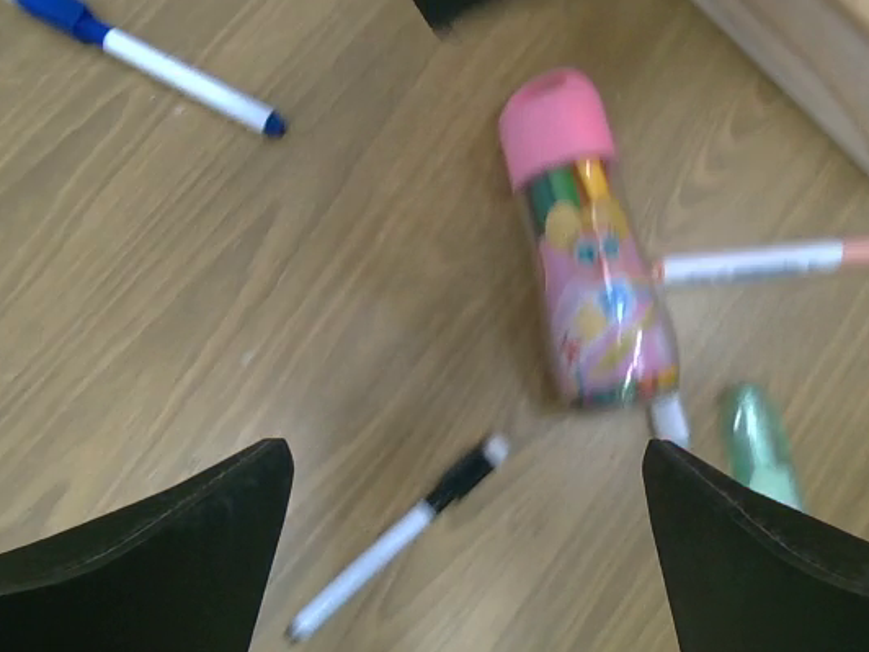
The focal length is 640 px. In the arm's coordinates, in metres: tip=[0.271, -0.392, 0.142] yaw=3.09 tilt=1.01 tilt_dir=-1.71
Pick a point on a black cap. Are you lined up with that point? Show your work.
Black cap: at (458, 479)
Spot straight below the gripper: (439, 459)
Error right in the image ≈ 0.007 m
Error up in the image ≈ -0.009 m
Image right, in the arm's axes = (cos(yaw), sin(yaw)) = (cos(3.09), sin(3.09)) = (-0.999, 0.052)
Image up, in the arm's axes = (-sin(yaw), cos(yaw)) = (-0.052, -0.999)
Move = error right × image right + error up × image up = 0.007 × (-0.999, 0.052) + (-0.009) × (-0.052, -0.999) = (-0.007, 0.009) m
Target = tip + move = (0.271, -0.392) + (-0.007, 0.009) = (0.264, -0.383) m
Length of the move = √((-0.007)² + 0.009²) = 0.011 m
Lined up (within 0.02 m)? 0.011 < 0.02, so yes
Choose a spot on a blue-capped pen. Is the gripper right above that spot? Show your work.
Blue-capped pen: at (142, 56)
Spot straight below the gripper: (439, 459)
Error right in the image ≈ -0.118 m
Error up in the image ≈ 0.155 m
Image right, in the arm's axes = (cos(yaw), sin(yaw)) = (cos(3.09), sin(3.09)) = (-0.999, 0.052)
Image up, in the arm's axes = (-sin(yaw), cos(yaw)) = (-0.052, -0.999)
Move = error right × image right + error up × image up = -0.118 × (-0.999, 0.052) + 0.155 × (-0.052, -0.999) = (0.110, -0.161) m
Target = tip + move = (0.271, -0.392) + (0.110, -0.161) = (0.381, -0.553) m
Length of the move = √(0.110² + (-0.161)²) = 0.195 m
Lined up (within 0.02 m)? 0.195 ≥ 0.02, so no
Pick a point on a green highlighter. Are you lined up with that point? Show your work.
Green highlighter: at (757, 443)
Spot straight below the gripper: (439, 459)
Error right in the image ≈ 0.135 m
Error up in the image ≈ 0.006 m
Image right, in the arm's axes = (cos(yaw), sin(yaw)) = (cos(3.09), sin(3.09)) = (-0.999, 0.052)
Image up, in the arm's axes = (-sin(yaw), cos(yaw)) = (-0.052, -0.999)
Move = error right × image right + error up × image up = 0.135 × (-0.999, 0.052) + 0.006 × (-0.052, -0.999) = (-0.135, 0.001) m
Target = tip + move = (0.271, -0.392) + (-0.135, 0.001) = (0.136, -0.391) m
Length of the move = √((-0.135)² + 0.001²) = 0.135 m
Lined up (within 0.02 m)? 0.135 ≥ 0.02, so no
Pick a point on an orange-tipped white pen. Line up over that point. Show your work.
Orange-tipped white pen: at (778, 262)
Spot straight below the gripper: (439, 459)
Error right in the image ≈ 0.150 m
Error up in the image ≈ 0.087 m
Image right, in the arm's axes = (cos(yaw), sin(yaw)) = (cos(3.09), sin(3.09)) = (-0.999, 0.052)
Image up, in the arm's axes = (-sin(yaw), cos(yaw)) = (-0.052, -0.999)
Move = error right × image right + error up × image up = 0.150 × (-0.999, 0.052) + 0.087 × (-0.052, -0.999) = (-0.154, -0.079) m
Target = tip + move = (0.271, -0.392) + (-0.154, -0.079) = (0.117, -0.471) m
Length of the move = √((-0.154)² + (-0.079)²) = 0.173 m
Lined up already (within 0.02 m)? 0.173 ≥ 0.02, so no
